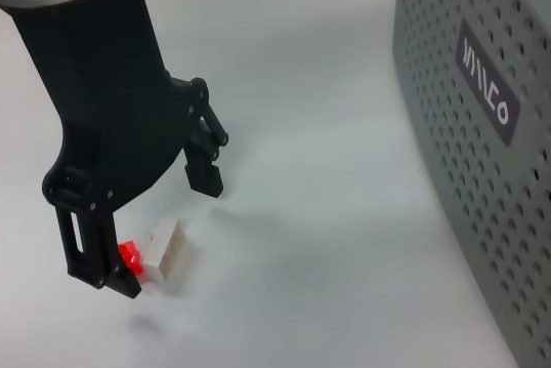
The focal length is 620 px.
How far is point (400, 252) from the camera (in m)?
0.318
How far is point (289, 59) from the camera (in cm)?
42.0
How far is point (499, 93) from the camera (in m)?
0.232
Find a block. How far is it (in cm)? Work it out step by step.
Position in the image: (133, 257)
Opposite edges: (124, 242), (140, 274)
Size in pixels = √((140 - 124)² + (274 - 242)²) = 36 px
Real size ≈ 1.9 cm
Distance from the camera = focal length × real size / size in pixels = 620 × 1.9 / 36 = 32.7 cm
